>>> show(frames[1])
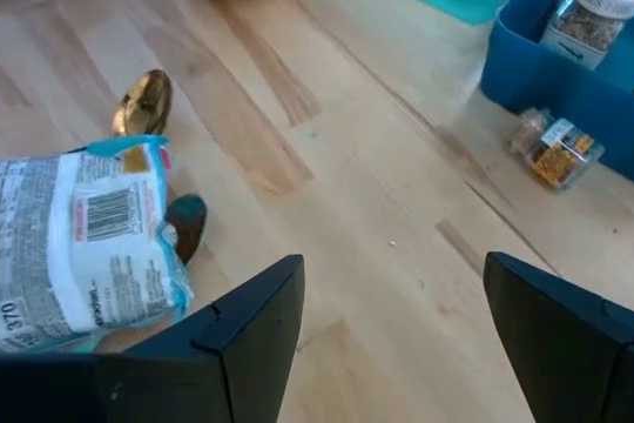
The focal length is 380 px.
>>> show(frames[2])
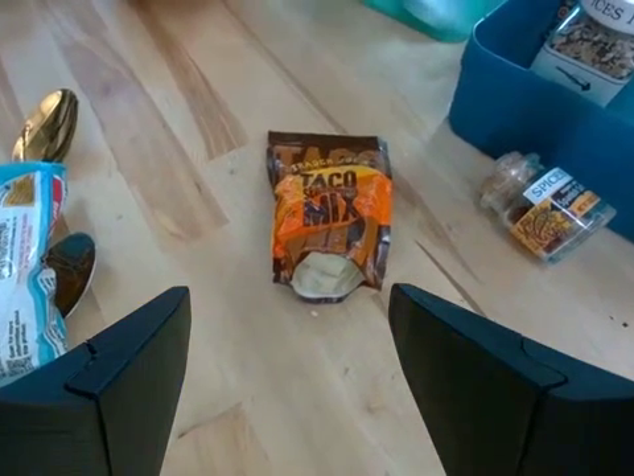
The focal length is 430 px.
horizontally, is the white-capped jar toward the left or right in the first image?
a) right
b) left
a)
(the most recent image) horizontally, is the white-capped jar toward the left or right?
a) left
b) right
b)
